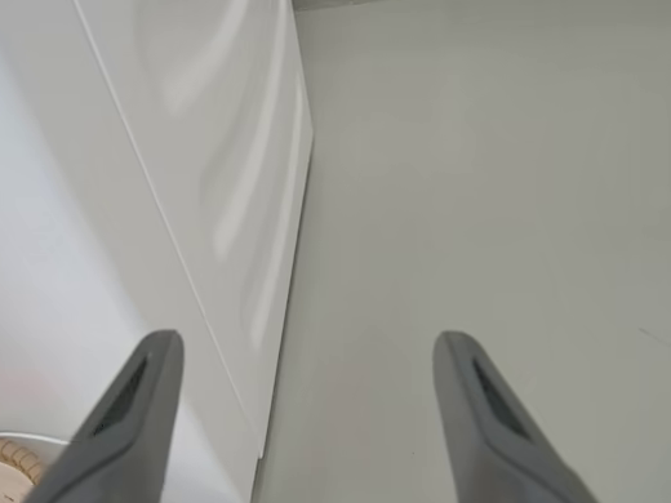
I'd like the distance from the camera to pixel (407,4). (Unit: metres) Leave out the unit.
0.895
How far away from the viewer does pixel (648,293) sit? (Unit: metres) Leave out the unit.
0.512
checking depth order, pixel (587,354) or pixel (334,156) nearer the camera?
pixel (587,354)
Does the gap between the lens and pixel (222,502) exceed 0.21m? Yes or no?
Yes.
